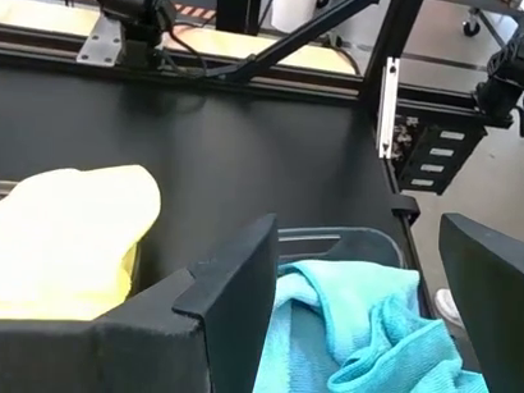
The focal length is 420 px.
Along the approach direction, how far is the blue towel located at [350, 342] past the fingertips, in millimetres? Reply in plain English.

Looks like 133 mm.

The yellow cloth located at [32, 263] sits on which side of the fingers, left or right? Reply in plain English.

Left!

In the wrist camera image, does the gripper need to move up or down to point straight at the yellow cloth located at [32, 263]? Reply in plain English.

Down, toward the yellow cloth located at [32, 263].

In the direction the fingers point, how far is the yellow cloth located at [32, 263] ahead of the jaws, in millimetres? Reply in plain English.

120 mm from the fingertips.

